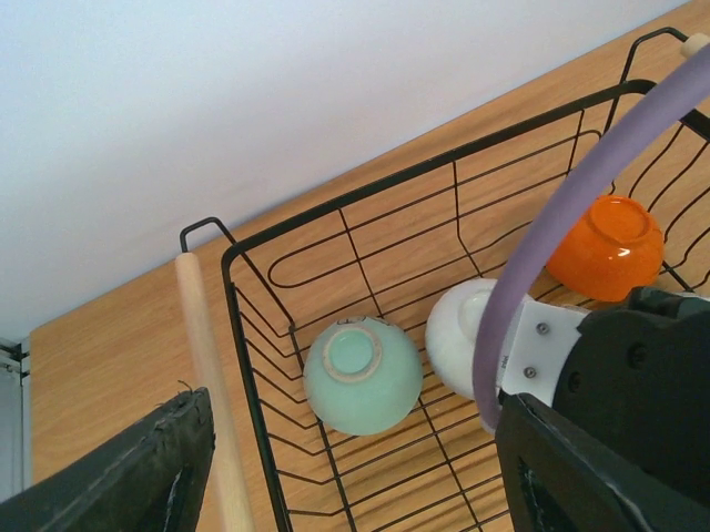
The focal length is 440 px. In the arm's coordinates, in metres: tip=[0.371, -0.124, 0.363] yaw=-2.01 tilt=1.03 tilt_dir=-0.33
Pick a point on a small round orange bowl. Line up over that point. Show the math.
Small round orange bowl: pixel (610, 254)
Where the gripper would land: (426, 510)
Offset right in the image ≈ 0.188 m
Offset up in the image ≈ 0.201 m
Image right, in the arm's axes = (cos(yaw), sin(yaw)) = (cos(-2.01), sin(-2.01)) = (-0.425, -0.905)
Image up, in the arm's axes = (-sin(yaw), cos(yaw)) = (0.905, -0.425)
Move = offset right × image right + offset up × image up = 0.188 × (-0.425, -0.905) + 0.201 × (0.905, -0.425) = (0.102, -0.256) m
Goal = tip + move = (0.371, -0.124) + (0.102, -0.256) = (0.473, -0.380) m
Distance to move = √(0.102² + (-0.256)²) = 0.276 m
Lined up already (within 0.02 m)? 0.276 ≥ 0.02, so no
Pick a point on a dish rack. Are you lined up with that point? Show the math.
Dish rack: pixel (383, 248)
Where the gripper would land: (426, 510)
Offset right in the image ≈ -0.029 m
Offset up in the image ≈ 0.274 m
Image right, in the arm's axes = (cos(yaw), sin(yaw)) = (cos(-2.01), sin(-2.01)) = (-0.425, -0.905)
Image up, in the arm's axes = (-sin(yaw), cos(yaw)) = (0.905, -0.425)
Move = offset right × image right + offset up × image up = -0.029 × (-0.425, -0.905) + 0.274 × (0.905, -0.425) = (0.260, -0.090) m
Goal = tip + move = (0.371, -0.124) + (0.260, -0.090) = (0.631, -0.214) m
Distance to move = √(0.260² + (-0.090)²) = 0.275 m
Lined up (within 0.02 m)? 0.275 ≥ 0.02, so no
